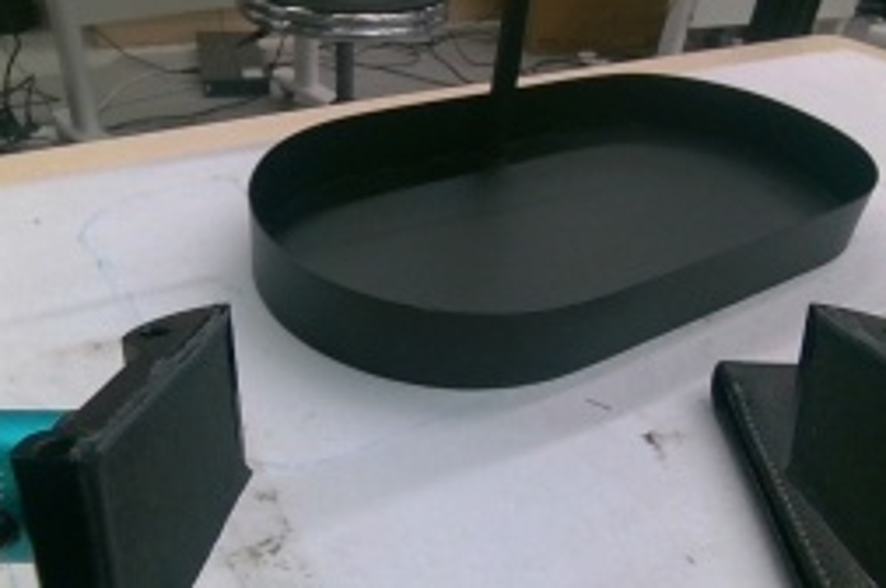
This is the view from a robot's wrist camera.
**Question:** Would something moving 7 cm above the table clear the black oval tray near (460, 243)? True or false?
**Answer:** True.

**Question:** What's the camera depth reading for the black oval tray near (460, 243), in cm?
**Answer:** 30.9 cm.

